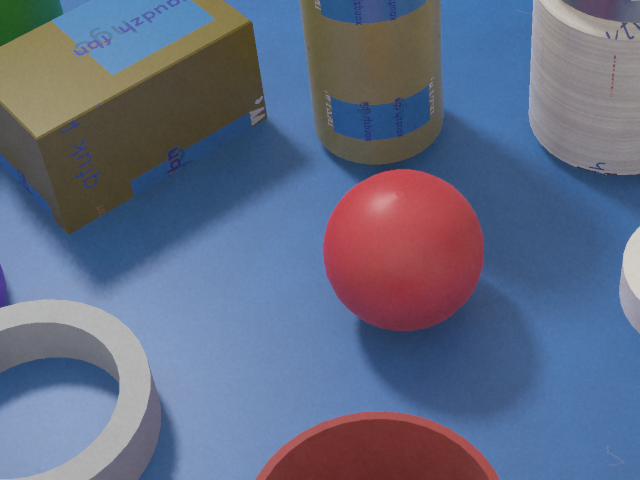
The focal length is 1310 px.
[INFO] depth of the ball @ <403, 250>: 510 mm
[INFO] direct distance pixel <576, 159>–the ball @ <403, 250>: 132 mm
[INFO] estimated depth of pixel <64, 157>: 583 mm
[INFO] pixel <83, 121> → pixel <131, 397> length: 133 mm
